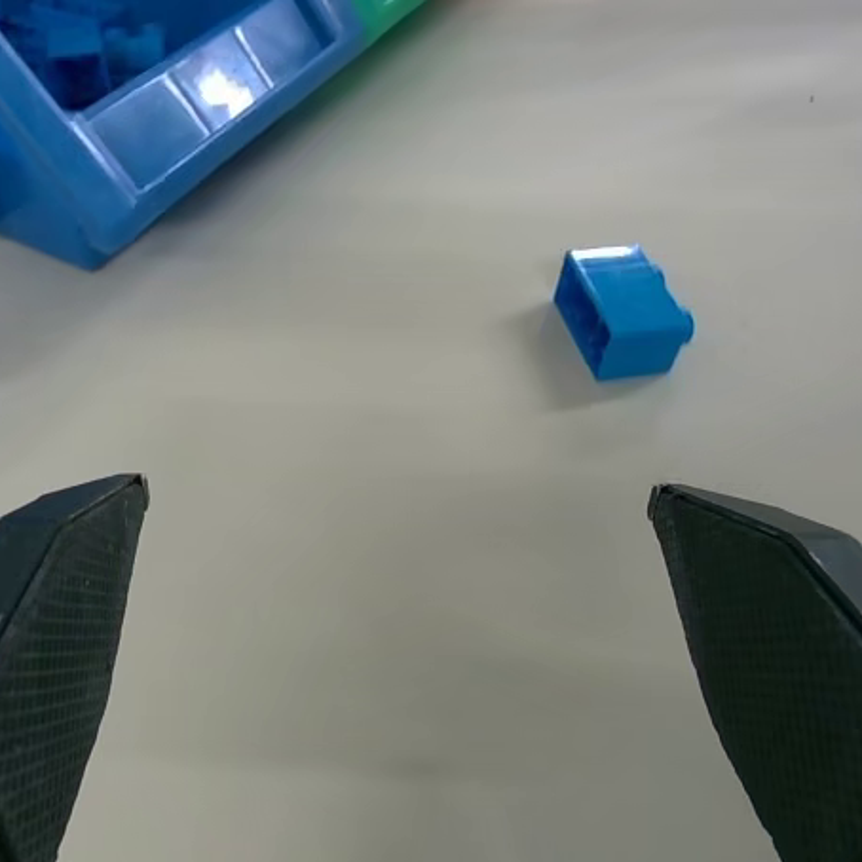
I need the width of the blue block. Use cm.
2.5
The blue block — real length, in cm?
3.6
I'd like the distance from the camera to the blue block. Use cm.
17.4
